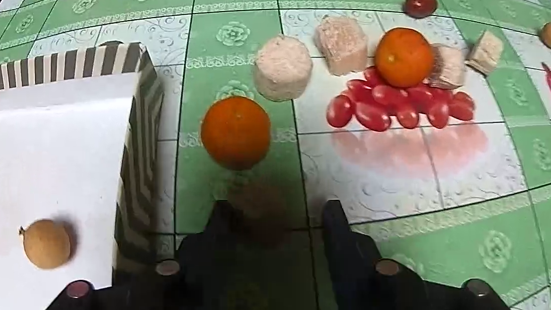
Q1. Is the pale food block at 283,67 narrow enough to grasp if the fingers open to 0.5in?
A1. Nope

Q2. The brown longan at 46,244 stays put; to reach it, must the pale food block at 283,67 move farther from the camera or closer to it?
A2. Closer

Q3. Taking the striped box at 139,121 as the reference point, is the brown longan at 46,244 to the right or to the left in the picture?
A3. Left

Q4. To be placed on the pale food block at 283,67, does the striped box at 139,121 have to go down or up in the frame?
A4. Up

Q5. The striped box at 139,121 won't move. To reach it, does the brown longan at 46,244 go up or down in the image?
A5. Up

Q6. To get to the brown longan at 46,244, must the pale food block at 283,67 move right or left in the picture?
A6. Left

